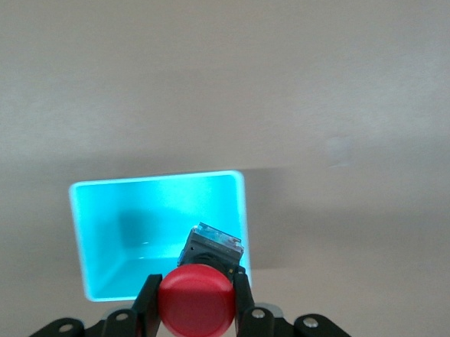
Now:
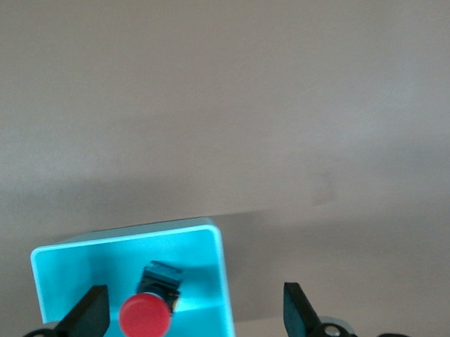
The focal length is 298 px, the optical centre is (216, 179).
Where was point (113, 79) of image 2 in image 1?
[147, 33]
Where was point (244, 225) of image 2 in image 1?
[262, 181]
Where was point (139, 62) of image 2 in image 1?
[172, 17]
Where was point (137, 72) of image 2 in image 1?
[170, 28]
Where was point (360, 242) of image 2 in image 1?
[371, 204]
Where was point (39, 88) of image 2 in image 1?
[77, 39]
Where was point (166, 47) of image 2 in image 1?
[199, 4]
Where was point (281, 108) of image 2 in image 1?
[306, 69]
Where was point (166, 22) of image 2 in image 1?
out of view
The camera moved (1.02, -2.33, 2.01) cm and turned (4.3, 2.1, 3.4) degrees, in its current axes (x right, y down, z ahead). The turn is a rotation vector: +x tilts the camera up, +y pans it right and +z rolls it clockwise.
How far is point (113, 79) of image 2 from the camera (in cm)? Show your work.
Same point in image 1: (147, 33)
Lens distortion: small
Corrected for the turn = (147, 33) rotated by (-4.3, -2.1, -3.4) degrees = (130, 63)
Shift in x = 130 − 113 = 17 px
Pixels from centre = 130 − 216 = -86 px
Depth = (focal length × move right − pixels from centre × move ahead) ÷ shift = (298 × 1.02 − (-86) × 2.01) ÷ 17 = (303.96 − (-172.86)) ÷ 17 = 476.82 ÷ 17 = 28.0 cm
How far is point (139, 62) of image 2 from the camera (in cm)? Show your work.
Same point in image 1: (172, 17)
Lens distortion: small
Corrected for the turn = (172, 17) rotated by (-4.3, -2.1, -3.4) degrees = (154, 47)
Shift in x = 154 − 139 = 15 px
Pixels from centre = 154 − 216 = -62 px
Depth = (focal length × move right − pixels from centre × move ahead) ÷ shift = (298 × 1.02 − (-62) × 2.01) ÷ 15 = (303.96 − (-124.62)) ÷ 15 = 428.58 ÷ 15 = 28.6 cm
